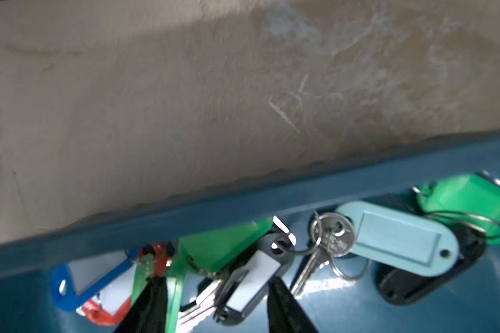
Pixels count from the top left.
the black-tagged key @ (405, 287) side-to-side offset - 8.4 cm right
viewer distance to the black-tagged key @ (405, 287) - 10.5 cm
